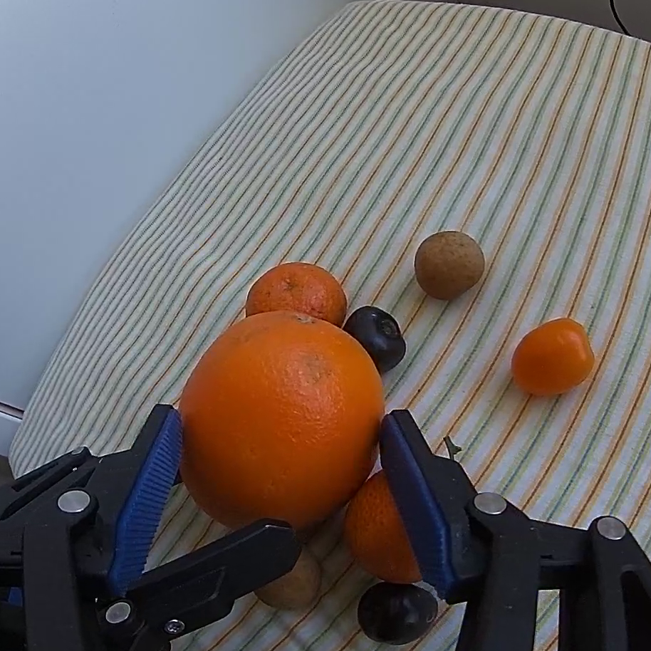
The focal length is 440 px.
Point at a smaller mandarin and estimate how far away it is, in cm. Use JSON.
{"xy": [299, 293], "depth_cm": 15.5}
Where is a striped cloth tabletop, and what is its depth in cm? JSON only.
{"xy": [595, 177], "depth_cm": 13.6}
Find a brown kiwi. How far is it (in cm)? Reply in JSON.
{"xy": [449, 264], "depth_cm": 13.8}
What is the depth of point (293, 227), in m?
0.21
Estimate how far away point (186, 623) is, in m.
0.08
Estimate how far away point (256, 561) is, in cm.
9.2
